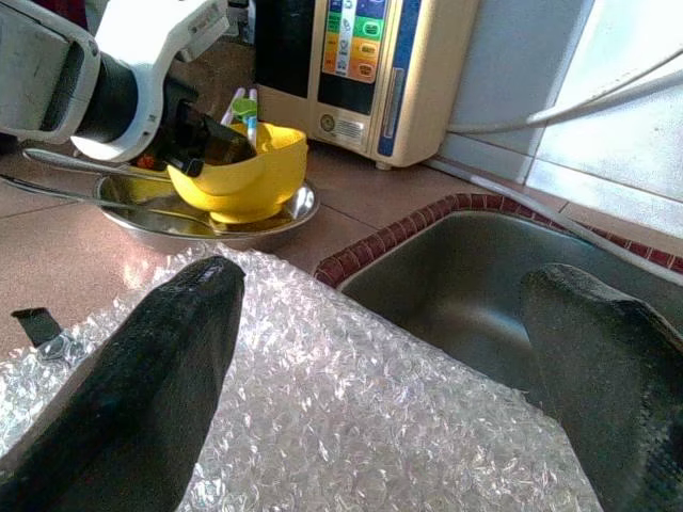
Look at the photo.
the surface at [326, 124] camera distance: 48.7 cm
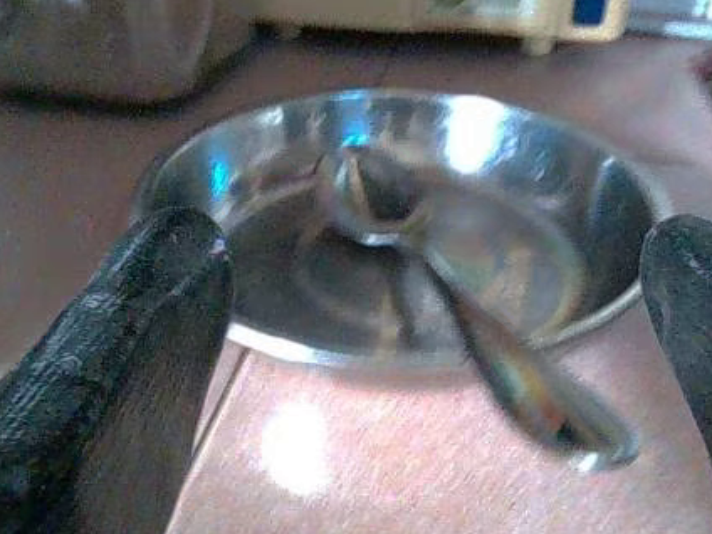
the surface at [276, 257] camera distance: 22.4 cm
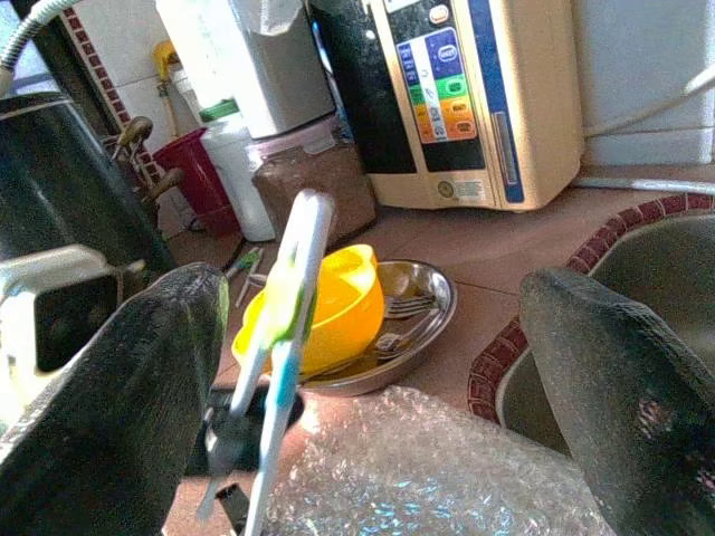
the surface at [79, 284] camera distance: 19.4 cm
